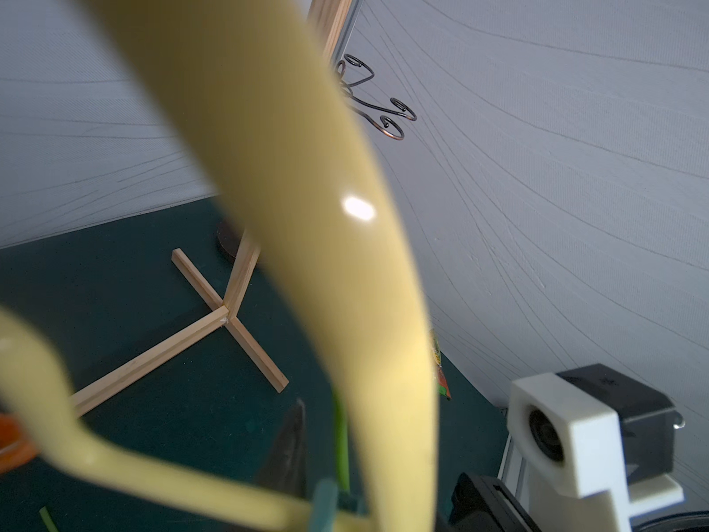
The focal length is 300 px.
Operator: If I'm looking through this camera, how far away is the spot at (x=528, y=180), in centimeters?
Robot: 49.2 cm
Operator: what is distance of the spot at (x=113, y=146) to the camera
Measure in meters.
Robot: 0.413 m
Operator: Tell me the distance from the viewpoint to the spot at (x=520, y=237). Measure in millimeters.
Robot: 531 mm
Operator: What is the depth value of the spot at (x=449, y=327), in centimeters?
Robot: 67.6 cm
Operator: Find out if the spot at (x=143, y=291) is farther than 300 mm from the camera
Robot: yep
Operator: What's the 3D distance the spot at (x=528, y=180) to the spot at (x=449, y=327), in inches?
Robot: 12.7 in
